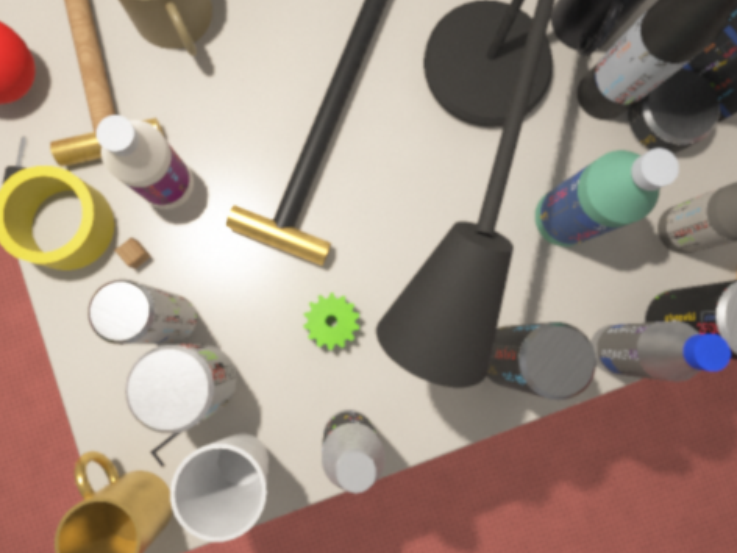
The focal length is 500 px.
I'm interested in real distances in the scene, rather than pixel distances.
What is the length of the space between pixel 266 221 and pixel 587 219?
311 millimetres

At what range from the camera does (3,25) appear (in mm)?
488

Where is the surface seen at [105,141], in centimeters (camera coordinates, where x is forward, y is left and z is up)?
(40.6, 21.7, 11.1)

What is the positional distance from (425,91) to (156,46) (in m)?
0.303

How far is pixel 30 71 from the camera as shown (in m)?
0.506

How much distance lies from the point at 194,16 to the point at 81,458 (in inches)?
17.89

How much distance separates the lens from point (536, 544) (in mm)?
1141

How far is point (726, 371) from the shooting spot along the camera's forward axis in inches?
48.43

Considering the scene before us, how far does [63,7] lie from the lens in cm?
55.3

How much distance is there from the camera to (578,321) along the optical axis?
552mm

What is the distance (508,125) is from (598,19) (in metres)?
0.301

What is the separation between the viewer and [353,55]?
0.544 metres

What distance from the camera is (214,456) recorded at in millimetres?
486

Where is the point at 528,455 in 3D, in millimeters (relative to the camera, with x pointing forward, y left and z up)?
(1167, -375, -422)

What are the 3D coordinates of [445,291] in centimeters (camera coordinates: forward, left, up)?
(31.0, -4.8, -1.0)

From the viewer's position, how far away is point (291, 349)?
1.718ft
